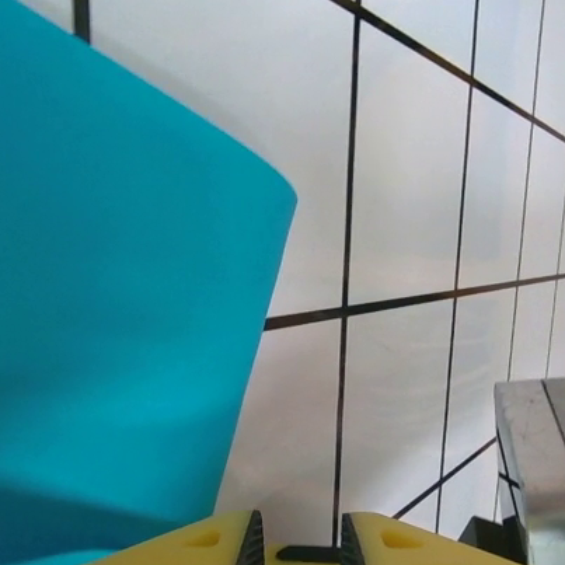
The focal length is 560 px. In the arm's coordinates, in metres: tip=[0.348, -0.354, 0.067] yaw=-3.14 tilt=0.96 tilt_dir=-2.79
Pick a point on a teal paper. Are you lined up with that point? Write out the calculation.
Teal paper: pixel (67, 267)
Spot straight below the gripper: (109, 458)
Offset right in the image: about -0.007 m
Offset up in the image: about 0.044 m
Image right, in the arm's axes = (cos(yaw), sin(yaw)) = (cos(-3.14), sin(-3.14)) = (-1.000, -0.002)
Image up, in the arm's axes = (-sin(yaw), cos(yaw)) = (0.002, -1.000)
Move = offset right * image right + offset up * image up = -0.007 * (-1.000, -0.002) + 0.044 * (0.002, -1.000) = (0.007, -0.044) m
Goal = tip + move = (0.348, -0.354) + (0.007, -0.044) = (0.355, -0.398) m
Length of the move = sqrt(0.007^2 + (-0.044)^2) = 0.045 m
Lined up (within 0.02 m)? 0.045 >= 0.02, so no
